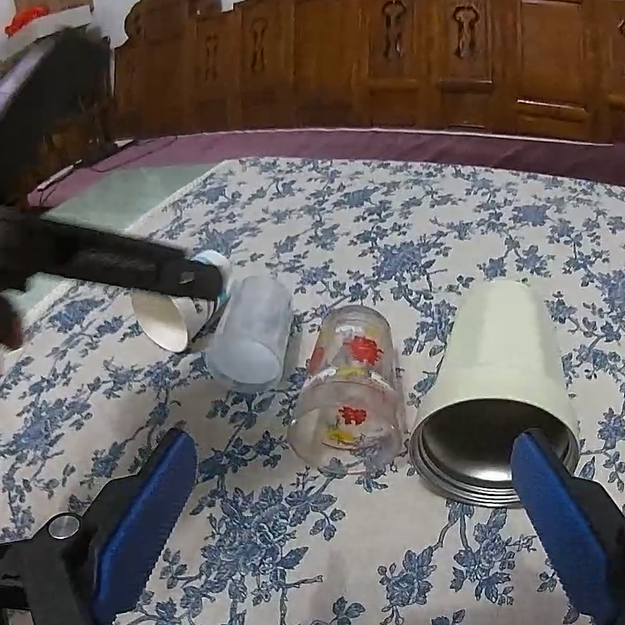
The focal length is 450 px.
[request] open gripper how much for the frosted plastic cup seen at [249, 343] (m)?
[reply] 0.056
[request] Camera distance of the white paper cup seen at [173, 321] (m)?
[reply] 0.363
[request] Compute the norm of the vector from the white paper cup seen at [173, 321] to the purple cushion seen at [619, 164]. Report lengths in m.
[reply] 1.056
